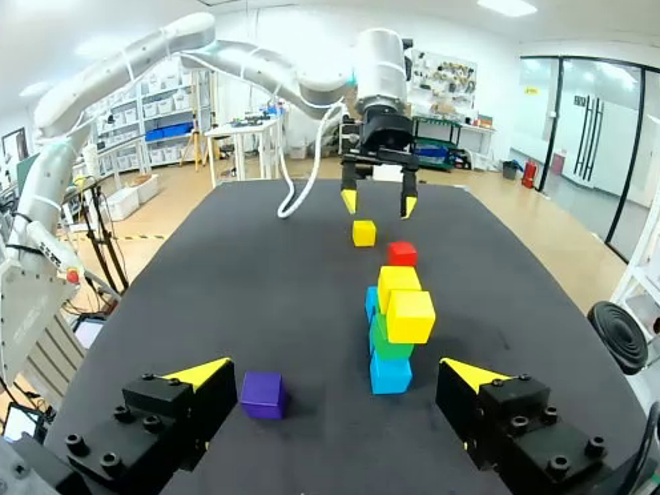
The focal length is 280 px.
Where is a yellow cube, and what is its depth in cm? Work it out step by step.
Pixel: (410, 317)
Edges: (409, 342), (412, 291)
Size in pixels = √((412 - 409)² + (342 - 291)²) = 51 px
True size ≈ 3.8 cm
Depth = focal length · true size / size in pixels = 280 · 3.8 / 51 = 20.9 cm
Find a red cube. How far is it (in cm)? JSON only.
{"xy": [401, 253], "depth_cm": 37.5}
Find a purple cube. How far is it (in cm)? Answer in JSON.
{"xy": [262, 397], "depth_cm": 19.1}
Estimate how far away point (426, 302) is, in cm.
20.3
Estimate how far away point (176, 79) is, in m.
3.009
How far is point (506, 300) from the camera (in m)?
0.344
